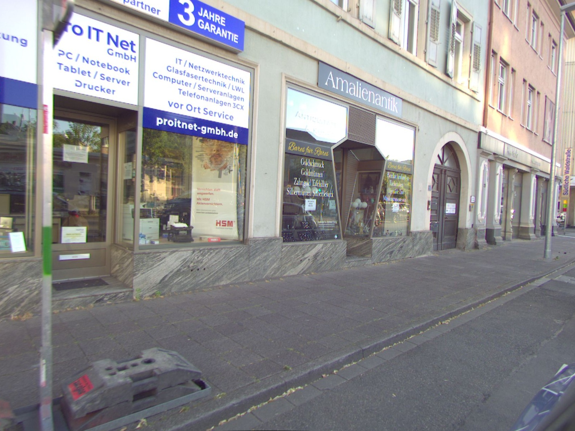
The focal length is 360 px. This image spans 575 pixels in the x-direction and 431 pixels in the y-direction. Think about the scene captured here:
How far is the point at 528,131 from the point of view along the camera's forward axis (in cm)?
1605

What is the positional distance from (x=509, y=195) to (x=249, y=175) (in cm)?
1428

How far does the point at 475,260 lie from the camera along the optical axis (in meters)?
9.30

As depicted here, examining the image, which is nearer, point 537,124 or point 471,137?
point 471,137

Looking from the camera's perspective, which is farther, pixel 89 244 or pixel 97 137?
pixel 97 137

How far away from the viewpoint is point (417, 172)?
373 inches

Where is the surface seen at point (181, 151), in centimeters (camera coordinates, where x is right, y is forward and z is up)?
(-209, 688, 121)

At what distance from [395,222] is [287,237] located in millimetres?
4394

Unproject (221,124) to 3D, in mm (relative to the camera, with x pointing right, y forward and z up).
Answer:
(-993, 5257, 1305)

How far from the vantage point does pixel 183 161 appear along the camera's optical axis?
6.94 metres

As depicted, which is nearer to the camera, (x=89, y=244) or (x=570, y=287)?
(x=89, y=244)

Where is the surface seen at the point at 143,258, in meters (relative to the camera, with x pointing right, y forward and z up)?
(-1.83, 4.44, -0.53)

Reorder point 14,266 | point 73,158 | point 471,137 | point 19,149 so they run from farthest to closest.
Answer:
point 19,149
point 471,137
point 73,158
point 14,266

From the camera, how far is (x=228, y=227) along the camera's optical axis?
5.77 meters

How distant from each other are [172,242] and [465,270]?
610 centimetres

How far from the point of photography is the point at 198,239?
221 inches

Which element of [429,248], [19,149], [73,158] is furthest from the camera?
[19,149]

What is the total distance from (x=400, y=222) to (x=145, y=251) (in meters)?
7.07

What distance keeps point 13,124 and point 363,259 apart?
9.96 metres

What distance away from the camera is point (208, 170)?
5.83m

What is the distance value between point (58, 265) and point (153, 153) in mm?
3153

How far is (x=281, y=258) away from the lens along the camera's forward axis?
20.3ft

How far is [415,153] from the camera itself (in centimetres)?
932
